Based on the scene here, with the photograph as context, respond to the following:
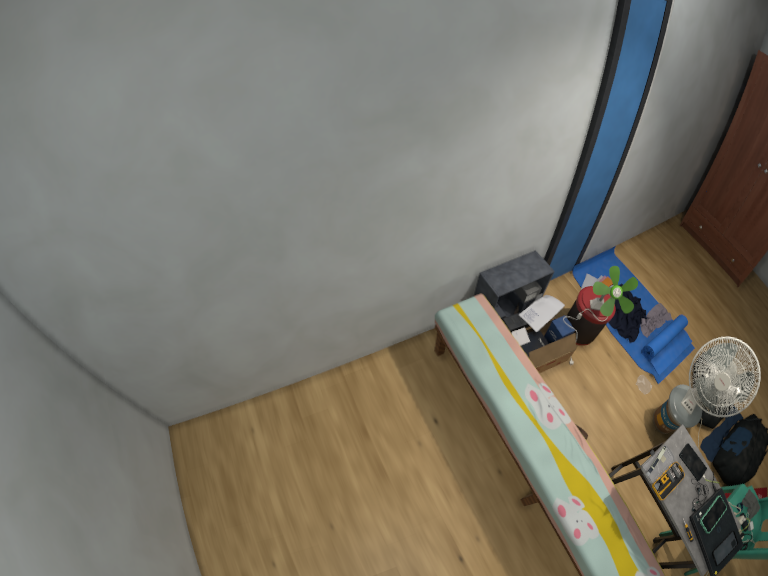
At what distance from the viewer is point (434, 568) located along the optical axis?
1.326 metres

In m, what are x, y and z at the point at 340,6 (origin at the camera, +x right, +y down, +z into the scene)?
(-0.110, -0.712, 0.719)

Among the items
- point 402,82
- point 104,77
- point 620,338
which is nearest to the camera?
point 104,77

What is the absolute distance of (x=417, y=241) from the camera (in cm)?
151.9

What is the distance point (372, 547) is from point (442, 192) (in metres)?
1.622

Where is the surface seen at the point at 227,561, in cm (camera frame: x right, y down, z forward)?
(-78.5, 137.1, 133.4)

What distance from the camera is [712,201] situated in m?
2.226

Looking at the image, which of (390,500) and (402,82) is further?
(390,500)

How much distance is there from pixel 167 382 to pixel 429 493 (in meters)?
1.387

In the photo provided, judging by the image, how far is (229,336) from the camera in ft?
4.795

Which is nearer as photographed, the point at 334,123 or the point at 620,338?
the point at 334,123

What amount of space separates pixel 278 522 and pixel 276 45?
1.936 m

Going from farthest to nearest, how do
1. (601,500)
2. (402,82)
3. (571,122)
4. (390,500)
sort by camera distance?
1. (390,500)
2. (571,122)
3. (601,500)
4. (402,82)

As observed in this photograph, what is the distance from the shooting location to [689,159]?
82.22 inches

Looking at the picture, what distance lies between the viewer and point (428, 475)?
5.331 feet

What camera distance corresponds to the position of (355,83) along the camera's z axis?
2.974ft

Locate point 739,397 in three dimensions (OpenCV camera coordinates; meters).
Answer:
(1.657, 0.510, 1.049)

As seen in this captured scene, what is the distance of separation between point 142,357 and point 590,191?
2.393 metres

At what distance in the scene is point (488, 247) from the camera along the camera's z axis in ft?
5.819

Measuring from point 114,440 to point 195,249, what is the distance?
1.004 meters

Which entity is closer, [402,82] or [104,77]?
[104,77]

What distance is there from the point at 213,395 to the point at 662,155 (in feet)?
10.504

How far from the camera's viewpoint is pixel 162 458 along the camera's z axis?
155.5cm
